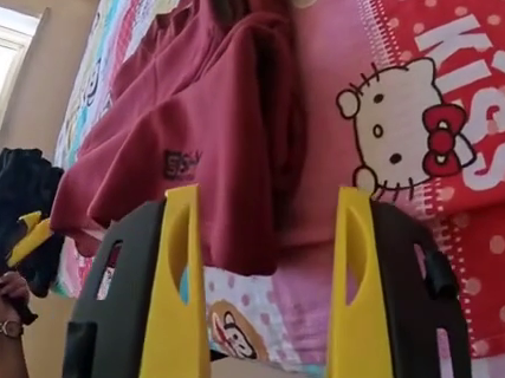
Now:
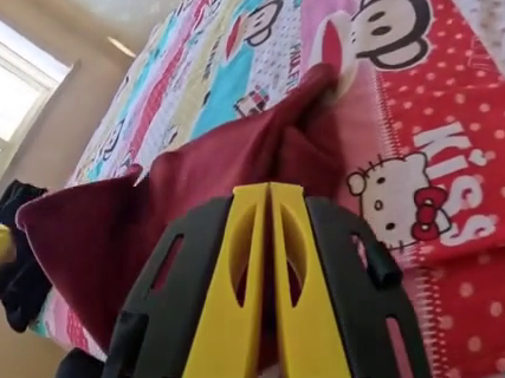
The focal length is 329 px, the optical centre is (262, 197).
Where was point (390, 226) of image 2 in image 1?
[396, 158]
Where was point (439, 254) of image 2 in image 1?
[463, 200]
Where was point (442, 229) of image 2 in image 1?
[464, 162]
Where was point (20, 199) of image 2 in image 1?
[14, 166]
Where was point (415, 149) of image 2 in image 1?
[419, 54]
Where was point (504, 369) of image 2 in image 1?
out of view
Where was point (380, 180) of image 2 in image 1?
[377, 97]
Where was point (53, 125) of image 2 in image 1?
[35, 81]
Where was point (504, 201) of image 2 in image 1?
out of view
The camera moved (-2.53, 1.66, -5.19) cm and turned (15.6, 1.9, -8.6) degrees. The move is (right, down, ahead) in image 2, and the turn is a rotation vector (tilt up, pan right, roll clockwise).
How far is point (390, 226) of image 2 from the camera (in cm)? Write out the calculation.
Same point in image 1: (396, 158)
Lens distortion: too large to triangulate
Depth by eye ≈ 23.1 cm
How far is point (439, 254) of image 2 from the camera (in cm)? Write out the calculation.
Same point in image 1: (463, 200)
Lens distortion: too large to triangulate
Depth by eye ≈ 18.4 cm
